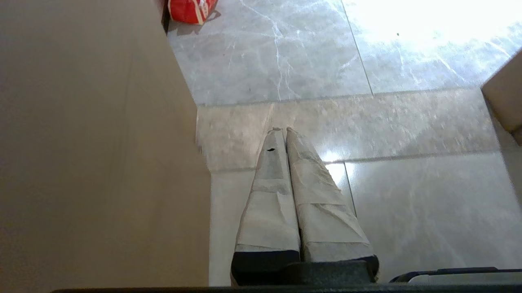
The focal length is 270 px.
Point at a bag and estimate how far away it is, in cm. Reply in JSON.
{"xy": [189, 11], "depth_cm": 109.5}
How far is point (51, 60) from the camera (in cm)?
22.4
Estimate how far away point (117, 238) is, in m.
0.299
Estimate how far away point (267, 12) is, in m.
1.165
